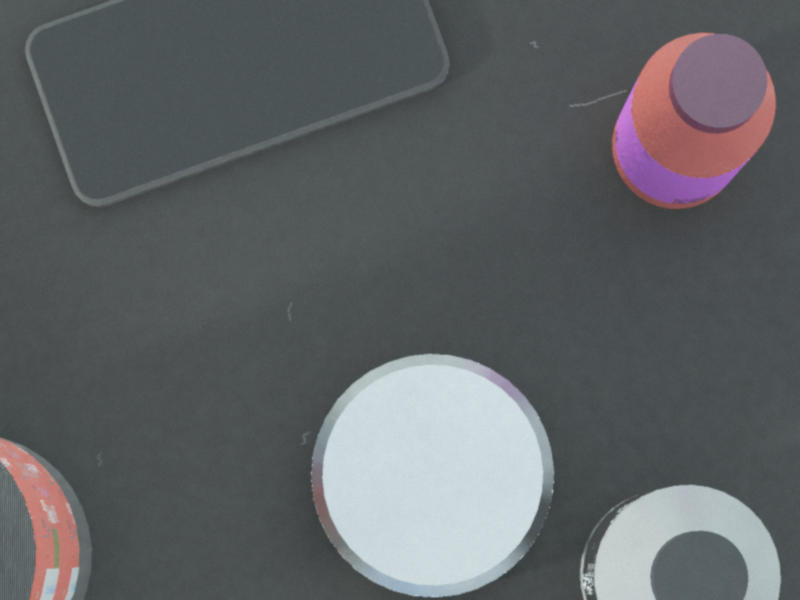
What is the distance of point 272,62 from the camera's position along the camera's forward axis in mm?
1015

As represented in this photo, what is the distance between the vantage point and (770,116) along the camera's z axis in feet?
3.012

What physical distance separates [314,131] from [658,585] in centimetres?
23.3

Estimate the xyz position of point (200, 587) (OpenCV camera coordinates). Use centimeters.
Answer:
(-7.2, 10.4, 100.6)

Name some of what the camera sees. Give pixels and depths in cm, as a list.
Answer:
- phone (218, 80): 101.4 cm
- bottle (693, 119): 87.9 cm

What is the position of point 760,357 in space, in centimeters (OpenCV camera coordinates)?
(13.1, 2.1, 101.3)

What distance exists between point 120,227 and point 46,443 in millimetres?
83

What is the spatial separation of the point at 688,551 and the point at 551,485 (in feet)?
0.337

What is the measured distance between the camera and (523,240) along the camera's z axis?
101.7 cm

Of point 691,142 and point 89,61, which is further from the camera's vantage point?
point 89,61

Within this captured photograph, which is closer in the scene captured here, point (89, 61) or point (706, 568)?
point (706, 568)

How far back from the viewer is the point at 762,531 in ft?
3.016

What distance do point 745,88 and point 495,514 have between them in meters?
0.186

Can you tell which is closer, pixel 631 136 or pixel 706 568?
pixel 706 568

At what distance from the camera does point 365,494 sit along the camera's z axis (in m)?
0.974

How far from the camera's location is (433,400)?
977 mm

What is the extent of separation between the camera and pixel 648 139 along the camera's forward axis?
92.0 centimetres

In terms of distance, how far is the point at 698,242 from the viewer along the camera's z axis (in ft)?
3.337
